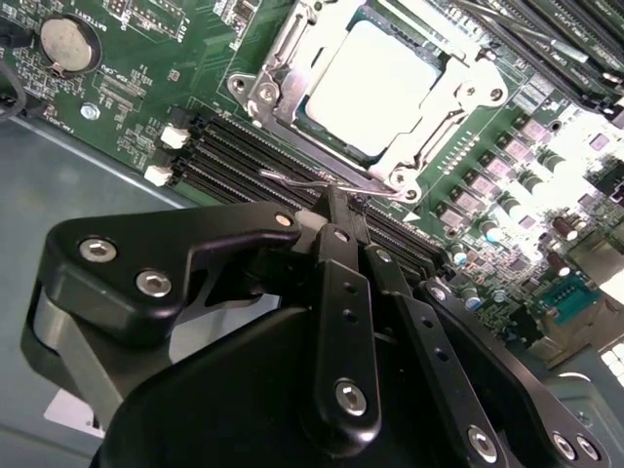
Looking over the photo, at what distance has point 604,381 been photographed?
0.591ft

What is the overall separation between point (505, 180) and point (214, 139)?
5.41 inches

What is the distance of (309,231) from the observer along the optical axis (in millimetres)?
122

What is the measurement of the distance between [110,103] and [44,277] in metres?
0.130

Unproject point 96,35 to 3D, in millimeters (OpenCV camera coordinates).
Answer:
(-88, -81, 157)

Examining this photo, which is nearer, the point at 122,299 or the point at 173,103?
the point at 122,299

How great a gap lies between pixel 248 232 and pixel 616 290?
0.178m

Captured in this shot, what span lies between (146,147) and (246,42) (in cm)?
6.8

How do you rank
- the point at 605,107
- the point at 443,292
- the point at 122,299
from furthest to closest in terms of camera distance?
the point at 605,107 > the point at 443,292 > the point at 122,299

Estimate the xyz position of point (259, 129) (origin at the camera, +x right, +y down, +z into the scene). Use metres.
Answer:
(-0.023, -0.046, 0.173)

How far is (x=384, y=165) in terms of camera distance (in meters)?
0.173

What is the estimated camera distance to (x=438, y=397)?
7.2cm

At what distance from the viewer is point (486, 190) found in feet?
0.583

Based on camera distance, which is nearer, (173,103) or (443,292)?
(443,292)

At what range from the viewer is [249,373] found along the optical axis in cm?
6.8

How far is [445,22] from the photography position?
149 millimetres

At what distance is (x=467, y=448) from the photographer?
0.208ft

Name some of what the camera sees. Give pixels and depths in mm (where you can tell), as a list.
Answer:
- cpu (385, 82): 154 mm
- cover (284, 63): 154 mm
- thin wire lever (272, 175)
